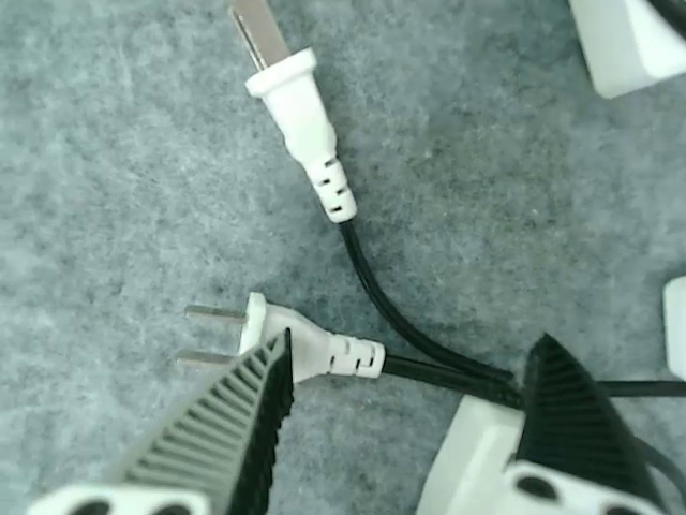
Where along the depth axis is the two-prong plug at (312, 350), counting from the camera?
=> Approx. 0.113 m.
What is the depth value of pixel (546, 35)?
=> Approx. 0.103 m.
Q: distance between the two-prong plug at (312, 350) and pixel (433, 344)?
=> Approx. 0.032 m.
